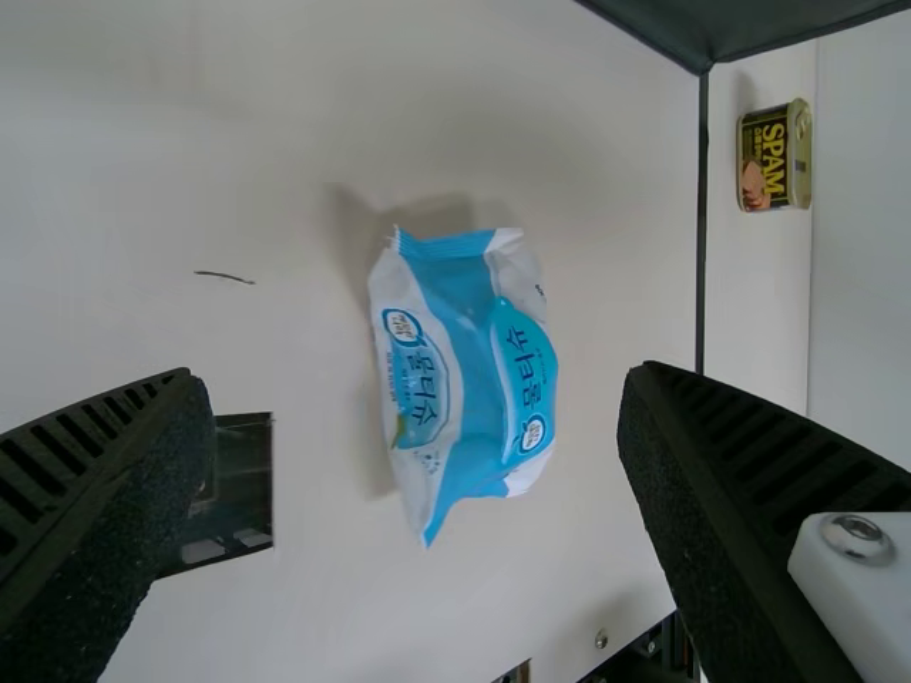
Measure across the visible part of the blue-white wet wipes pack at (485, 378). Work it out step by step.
Physical span ~ 8.1 cm
Opposite edges: (384, 390), (556, 370)
Span in the image = sqrt((556 - 384)**2 + (390 - 370)**2) = 173 px
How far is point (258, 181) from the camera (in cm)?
22.4
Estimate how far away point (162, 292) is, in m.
0.20
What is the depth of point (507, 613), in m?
0.33
